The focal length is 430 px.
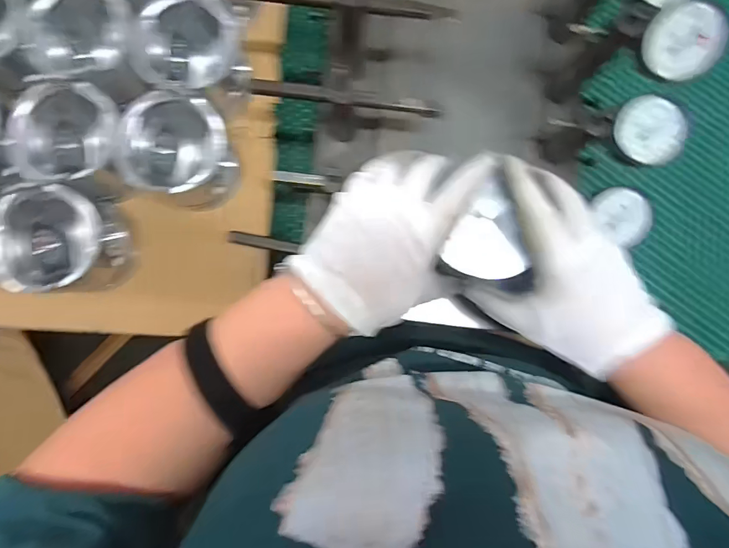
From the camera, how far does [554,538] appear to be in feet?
0.535

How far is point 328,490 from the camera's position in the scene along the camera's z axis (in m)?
0.150

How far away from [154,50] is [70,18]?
88 millimetres

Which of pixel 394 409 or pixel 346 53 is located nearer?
pixel 394 409

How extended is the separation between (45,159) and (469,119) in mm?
381

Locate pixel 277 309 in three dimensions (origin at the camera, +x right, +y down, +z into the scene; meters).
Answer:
(-0.056, 0.022, 0.272)

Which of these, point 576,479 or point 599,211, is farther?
point 599,211

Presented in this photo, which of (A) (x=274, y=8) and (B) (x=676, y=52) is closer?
(B) (x=676, y=52)

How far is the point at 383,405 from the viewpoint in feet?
0.674

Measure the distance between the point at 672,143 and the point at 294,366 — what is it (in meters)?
0.330

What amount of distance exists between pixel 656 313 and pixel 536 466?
178 mm

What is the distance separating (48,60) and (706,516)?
50.3 cm

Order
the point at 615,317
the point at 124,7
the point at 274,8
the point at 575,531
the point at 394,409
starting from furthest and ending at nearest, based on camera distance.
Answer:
the point at 274,8 > the point at 124,7 > the point at 615,317 > the point at 394,409 > the point at 575,531

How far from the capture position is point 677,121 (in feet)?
1.067

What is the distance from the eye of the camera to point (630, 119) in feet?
1.089

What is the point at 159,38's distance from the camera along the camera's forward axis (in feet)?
1.131

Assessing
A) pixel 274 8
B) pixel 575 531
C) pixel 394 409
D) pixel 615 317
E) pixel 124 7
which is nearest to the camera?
pixel 575 531

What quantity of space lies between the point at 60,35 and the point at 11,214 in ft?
0.528

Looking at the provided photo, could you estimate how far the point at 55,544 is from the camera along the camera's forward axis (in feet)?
0.647

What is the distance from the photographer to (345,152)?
400 millimetres

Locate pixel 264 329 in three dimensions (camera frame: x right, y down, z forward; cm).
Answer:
(-6.3, 3.4, 27.0)

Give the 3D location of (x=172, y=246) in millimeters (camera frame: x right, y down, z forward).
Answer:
(-193, -28, 422)

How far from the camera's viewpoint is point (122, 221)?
376 millimetres
